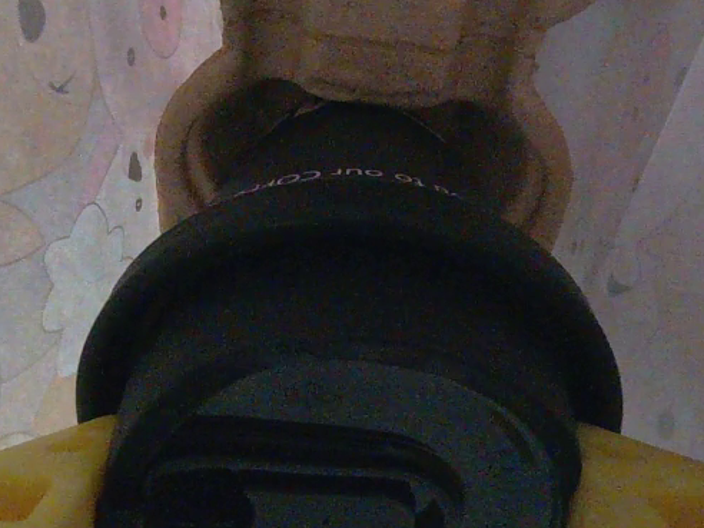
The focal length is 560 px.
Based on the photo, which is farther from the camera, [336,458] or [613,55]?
[613,55]

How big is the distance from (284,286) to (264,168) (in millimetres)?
34

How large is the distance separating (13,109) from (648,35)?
19.1 centimetres

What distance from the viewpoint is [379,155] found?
0.094 m

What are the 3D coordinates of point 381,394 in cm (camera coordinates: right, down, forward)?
(0.3, 1.5, 6.6)

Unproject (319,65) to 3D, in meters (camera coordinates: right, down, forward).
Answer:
(-0.007, -0.042, 0.118)

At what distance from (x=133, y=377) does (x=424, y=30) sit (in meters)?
0.087

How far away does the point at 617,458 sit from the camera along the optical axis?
78 millimetres

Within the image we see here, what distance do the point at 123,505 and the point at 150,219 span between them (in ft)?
0.500

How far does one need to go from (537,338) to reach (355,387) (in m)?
0.029

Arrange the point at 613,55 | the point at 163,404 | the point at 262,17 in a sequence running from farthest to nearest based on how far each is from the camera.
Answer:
the point at 613,55, the point at 262,17, the point at 163,404

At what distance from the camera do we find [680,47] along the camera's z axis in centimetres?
15.3

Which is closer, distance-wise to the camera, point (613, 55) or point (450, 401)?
point (450, 401)

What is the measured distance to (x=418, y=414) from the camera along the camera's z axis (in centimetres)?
6.8

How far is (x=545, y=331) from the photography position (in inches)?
3.21

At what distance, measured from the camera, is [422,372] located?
6.4cm

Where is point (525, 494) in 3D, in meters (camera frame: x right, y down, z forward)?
(0.023, 0.030, 0.075)

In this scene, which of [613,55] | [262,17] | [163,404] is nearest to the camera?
[163,404]

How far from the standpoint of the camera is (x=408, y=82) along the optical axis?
0.388ft

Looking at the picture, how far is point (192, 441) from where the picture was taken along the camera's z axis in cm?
6.9

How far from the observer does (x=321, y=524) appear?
0.078 meters

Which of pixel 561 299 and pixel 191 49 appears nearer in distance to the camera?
pixel 561 299

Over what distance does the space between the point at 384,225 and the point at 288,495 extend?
0.038 meters
